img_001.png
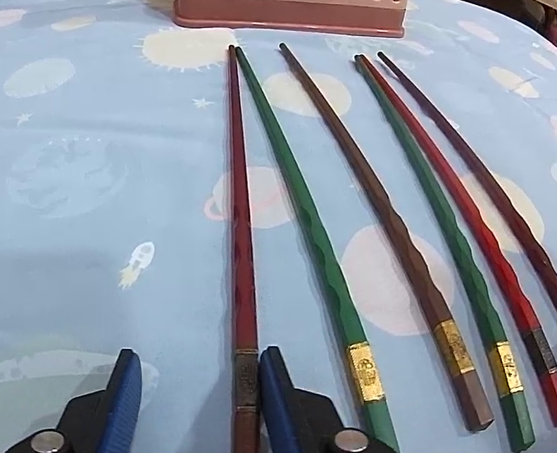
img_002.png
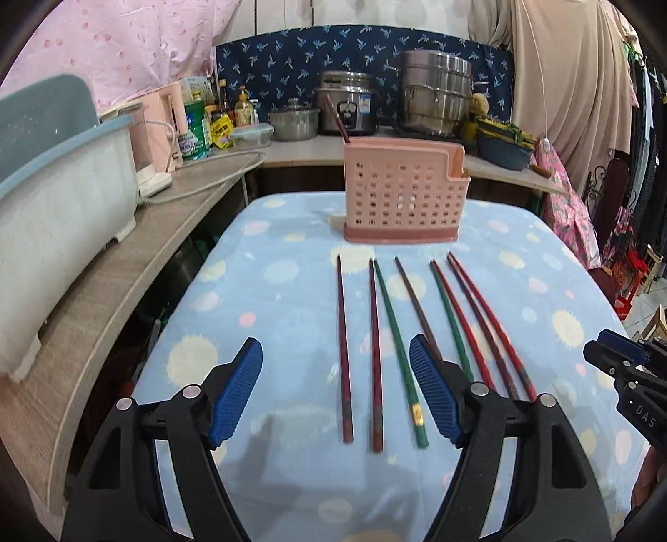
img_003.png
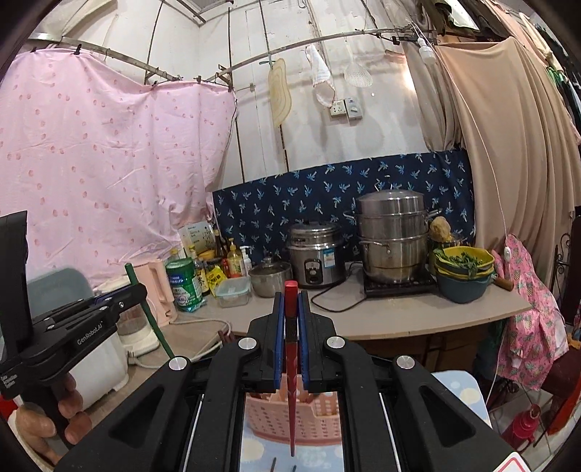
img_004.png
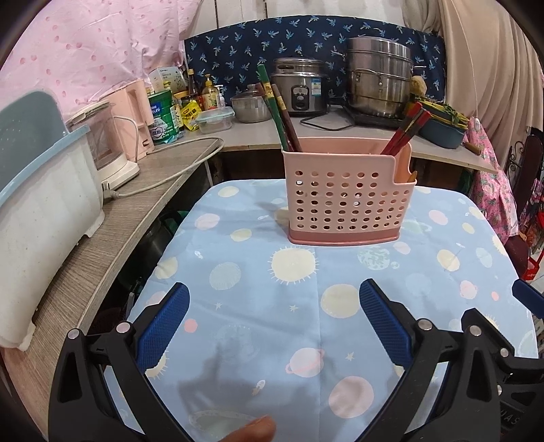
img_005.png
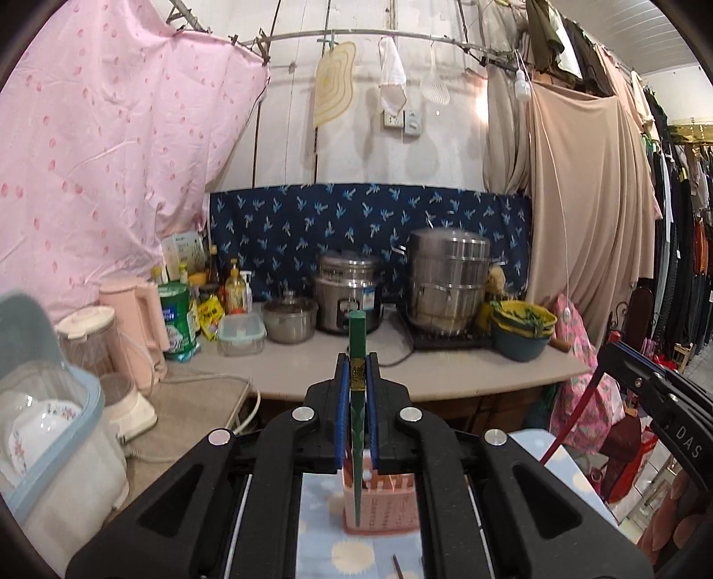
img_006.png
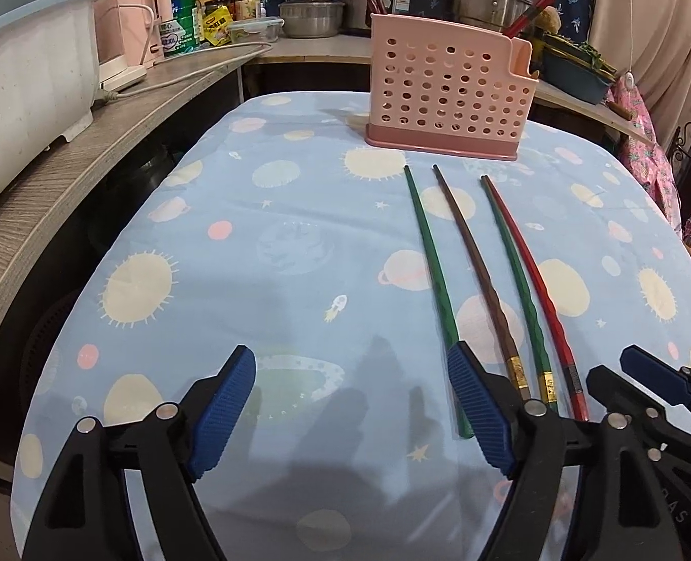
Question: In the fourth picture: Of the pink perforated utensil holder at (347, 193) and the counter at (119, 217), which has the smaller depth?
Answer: pink perforated utensil holder

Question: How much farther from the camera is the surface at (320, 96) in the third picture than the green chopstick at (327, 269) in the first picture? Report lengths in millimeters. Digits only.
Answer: 741

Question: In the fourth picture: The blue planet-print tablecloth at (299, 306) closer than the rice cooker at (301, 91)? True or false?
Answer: True.

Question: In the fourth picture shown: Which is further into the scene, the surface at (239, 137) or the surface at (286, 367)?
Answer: surface at (239, 137)

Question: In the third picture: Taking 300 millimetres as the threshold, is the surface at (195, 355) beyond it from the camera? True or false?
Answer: True.

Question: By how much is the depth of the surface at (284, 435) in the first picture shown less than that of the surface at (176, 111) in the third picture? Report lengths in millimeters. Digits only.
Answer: 823

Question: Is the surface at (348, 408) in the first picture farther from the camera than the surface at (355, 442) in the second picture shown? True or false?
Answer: False.

